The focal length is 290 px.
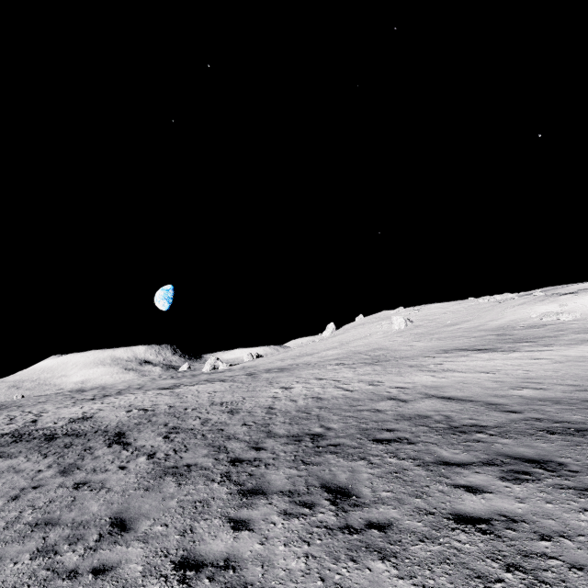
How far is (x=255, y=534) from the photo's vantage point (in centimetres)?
468

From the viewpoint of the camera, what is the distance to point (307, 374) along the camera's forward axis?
2681 centimetres

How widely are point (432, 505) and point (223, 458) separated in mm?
5790

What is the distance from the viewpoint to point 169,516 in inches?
219

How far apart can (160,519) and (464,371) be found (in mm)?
17262

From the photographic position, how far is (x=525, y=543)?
3.78 metres

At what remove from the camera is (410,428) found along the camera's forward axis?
361 inches

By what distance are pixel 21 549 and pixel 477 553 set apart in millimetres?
7201

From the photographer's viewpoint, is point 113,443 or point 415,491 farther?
point 113,443

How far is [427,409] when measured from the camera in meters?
11.2

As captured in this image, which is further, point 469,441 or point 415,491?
point 469,441

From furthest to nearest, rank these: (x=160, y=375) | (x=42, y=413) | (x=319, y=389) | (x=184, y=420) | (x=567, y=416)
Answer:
(x=160, y=375) → (x=42, y=413) → (x=319, y=389) → (x=184, y=420) → (x=567, y=416)

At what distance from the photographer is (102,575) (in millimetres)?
4141

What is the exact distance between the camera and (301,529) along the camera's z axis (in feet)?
15.3

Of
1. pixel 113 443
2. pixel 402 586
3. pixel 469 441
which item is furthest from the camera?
pixel 113 443

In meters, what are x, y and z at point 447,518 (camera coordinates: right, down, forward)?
(2.35, 3.42, 4.48)

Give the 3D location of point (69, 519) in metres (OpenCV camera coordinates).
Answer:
(-4.54, 4.56, 5.95)

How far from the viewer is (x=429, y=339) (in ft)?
113

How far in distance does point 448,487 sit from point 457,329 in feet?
117

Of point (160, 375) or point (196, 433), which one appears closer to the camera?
point (196, 433)

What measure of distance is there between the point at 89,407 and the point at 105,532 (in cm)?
2709

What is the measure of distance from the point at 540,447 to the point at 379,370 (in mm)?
15835

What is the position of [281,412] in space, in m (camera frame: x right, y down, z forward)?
(-0.59, 5.64, 13.93)
